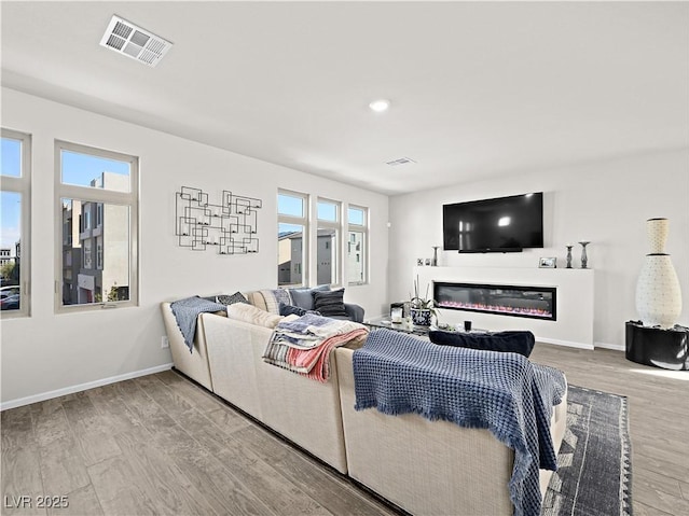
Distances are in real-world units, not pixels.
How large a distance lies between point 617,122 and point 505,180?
224 cm

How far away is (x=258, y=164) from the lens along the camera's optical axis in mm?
4697

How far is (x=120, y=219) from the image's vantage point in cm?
349

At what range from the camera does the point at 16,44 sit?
220 centimetres

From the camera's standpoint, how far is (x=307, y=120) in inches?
131

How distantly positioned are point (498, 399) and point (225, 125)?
348cm

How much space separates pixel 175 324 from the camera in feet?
11.2

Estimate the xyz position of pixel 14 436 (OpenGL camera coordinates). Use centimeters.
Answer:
(-233, -126, -234)

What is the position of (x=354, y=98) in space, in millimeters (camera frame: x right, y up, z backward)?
(84, 1388, -2881)

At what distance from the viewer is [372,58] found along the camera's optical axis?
2.31 m

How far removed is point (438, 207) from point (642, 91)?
12.4 ft

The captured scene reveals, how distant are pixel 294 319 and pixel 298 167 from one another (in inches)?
133

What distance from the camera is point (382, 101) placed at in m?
2.93

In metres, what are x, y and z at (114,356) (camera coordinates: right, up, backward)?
(-2.33, -0.99, -3.36)

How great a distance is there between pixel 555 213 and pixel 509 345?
4.29 m

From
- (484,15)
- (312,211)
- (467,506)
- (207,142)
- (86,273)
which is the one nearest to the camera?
(467,506)

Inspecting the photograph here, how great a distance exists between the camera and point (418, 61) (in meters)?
2.34

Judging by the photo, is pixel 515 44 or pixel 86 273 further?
pixel 86 273

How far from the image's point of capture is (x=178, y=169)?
3847 millimetres

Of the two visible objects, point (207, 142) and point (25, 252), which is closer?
point (25, 252)

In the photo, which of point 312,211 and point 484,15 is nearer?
point 484,15

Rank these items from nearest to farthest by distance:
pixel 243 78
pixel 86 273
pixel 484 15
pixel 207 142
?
pixel 484 15, pixel 243 78, pixel 86 273, pixel 207 142

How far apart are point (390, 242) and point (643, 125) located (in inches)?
176
